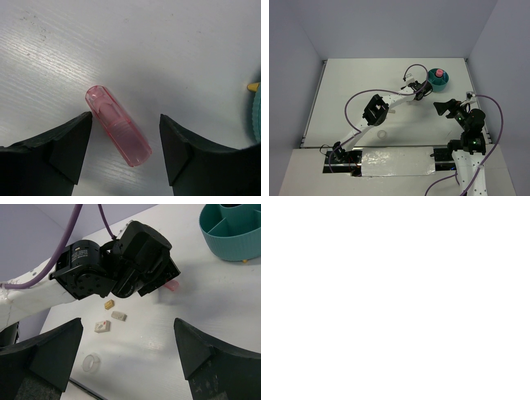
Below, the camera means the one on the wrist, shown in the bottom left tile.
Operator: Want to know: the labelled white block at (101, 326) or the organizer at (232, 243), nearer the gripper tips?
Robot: the organizer
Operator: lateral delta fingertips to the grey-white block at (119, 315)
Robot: 4.2 centimeters left
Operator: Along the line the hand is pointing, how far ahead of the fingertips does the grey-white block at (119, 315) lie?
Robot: 19.7 centimeters
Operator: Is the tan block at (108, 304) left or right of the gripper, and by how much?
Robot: 8.1 centimeters left
